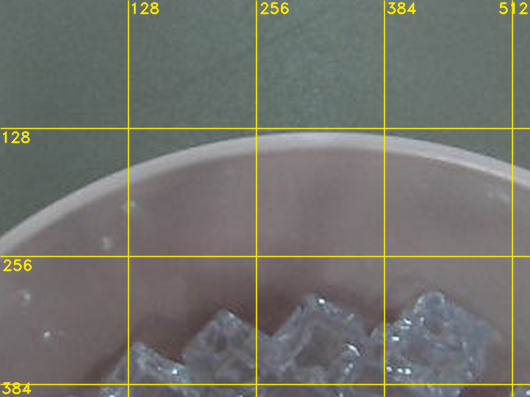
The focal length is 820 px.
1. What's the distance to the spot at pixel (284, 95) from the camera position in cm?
27.6cm
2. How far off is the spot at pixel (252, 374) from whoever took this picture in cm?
21.2cm
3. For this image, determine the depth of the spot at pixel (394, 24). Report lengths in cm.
28.7cm
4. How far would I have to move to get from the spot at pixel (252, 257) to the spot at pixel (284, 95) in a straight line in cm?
9.2cm
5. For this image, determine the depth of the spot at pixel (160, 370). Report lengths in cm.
21.0cm
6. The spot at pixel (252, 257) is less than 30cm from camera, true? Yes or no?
yes
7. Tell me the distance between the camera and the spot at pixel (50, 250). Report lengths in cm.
16.6cm
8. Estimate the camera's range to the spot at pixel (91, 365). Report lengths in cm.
20.7cm
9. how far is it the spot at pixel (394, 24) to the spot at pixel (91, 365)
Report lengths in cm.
15.7cm
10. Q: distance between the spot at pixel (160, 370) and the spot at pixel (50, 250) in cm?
5.8cm
